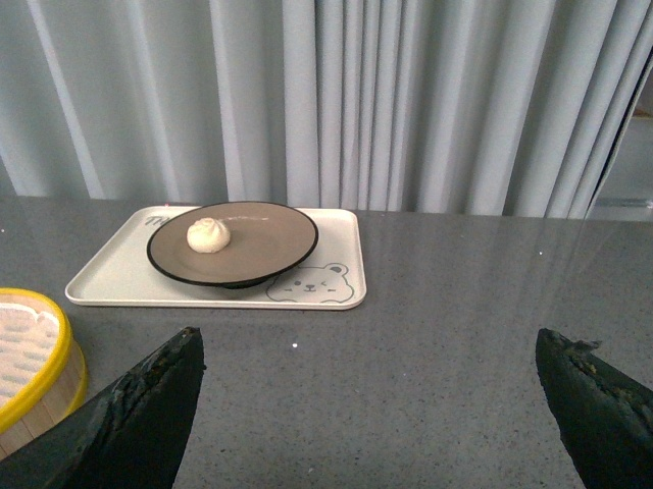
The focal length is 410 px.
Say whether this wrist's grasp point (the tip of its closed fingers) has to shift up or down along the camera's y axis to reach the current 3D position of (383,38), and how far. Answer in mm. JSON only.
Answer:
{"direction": "up", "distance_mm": 328}

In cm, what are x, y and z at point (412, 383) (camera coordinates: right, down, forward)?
(8.3, 13.1, 39.4)

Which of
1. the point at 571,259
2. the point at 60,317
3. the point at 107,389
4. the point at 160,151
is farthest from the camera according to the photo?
the point at 160,151

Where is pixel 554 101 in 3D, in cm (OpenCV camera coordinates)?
(35.5, -23.1, 62.7)

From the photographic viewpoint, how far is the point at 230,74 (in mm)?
616

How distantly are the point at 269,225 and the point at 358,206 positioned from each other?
199 millimetres

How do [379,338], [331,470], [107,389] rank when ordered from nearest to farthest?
1. [107,389]
2. [331,470]
3. [379,338]

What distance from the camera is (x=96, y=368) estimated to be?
404 mm

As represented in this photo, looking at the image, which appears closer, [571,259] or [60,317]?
[60,317]

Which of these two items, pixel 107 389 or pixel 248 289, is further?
pixel 248 289

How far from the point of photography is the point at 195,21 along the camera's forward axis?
62.0 centimetres

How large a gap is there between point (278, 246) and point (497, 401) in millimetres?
337

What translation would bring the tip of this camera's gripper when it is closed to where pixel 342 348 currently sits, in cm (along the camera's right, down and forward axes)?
(0.9, 8.4, 33.3)

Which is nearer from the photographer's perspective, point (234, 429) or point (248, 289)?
point (234, 429)

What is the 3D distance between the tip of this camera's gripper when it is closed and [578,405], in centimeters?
4.9

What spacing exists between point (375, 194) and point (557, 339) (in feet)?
2.138

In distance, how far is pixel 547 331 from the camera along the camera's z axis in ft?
0.322

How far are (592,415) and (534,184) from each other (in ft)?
2.327

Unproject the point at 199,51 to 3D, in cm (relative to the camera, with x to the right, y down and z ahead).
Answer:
(-20.3, -31.6, 64.3)

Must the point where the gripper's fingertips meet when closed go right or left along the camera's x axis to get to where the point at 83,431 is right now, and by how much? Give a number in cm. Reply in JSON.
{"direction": "left", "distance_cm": 4.7}

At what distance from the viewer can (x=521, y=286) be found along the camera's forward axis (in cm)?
54.6

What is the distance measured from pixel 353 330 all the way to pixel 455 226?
33.3 cm

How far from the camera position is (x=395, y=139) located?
2.202ft

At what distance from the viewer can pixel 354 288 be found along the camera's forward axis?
52.9 cm

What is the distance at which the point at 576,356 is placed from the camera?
0.282ft

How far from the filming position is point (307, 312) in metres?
0.488

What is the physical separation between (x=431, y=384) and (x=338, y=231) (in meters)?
0.328
